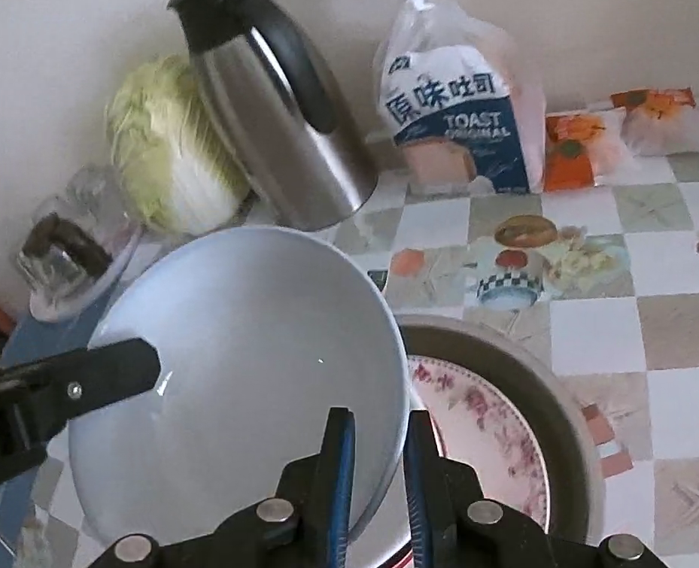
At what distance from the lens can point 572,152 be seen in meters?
0.358

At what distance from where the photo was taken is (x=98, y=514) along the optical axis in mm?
120

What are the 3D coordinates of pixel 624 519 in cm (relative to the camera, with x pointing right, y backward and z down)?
(15.8, -20.7, 13.6)

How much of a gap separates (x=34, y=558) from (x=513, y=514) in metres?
0.516

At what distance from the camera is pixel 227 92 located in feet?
1.238

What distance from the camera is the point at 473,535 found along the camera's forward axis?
0.071 metres

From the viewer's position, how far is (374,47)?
46.1cm

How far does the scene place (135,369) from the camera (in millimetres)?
140

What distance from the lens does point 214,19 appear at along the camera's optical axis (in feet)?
1.081

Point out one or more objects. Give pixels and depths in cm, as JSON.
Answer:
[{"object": "larger dish", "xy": [578, 432], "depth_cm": 19.9}, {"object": "flowered plate", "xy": [484, 432], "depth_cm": 24.0}, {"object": "bowl", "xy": [244, 372], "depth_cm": 15.7}]

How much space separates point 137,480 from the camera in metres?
0.136

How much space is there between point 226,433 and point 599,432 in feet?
0.731

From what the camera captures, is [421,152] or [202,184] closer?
[421,152]

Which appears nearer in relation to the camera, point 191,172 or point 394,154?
point 191,172

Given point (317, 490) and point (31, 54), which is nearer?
point (317, 490)

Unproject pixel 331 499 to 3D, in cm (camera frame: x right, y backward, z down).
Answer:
(-0.4, -8.2, 4.1)

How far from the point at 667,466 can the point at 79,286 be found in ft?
2.278

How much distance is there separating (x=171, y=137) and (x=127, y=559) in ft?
1.438
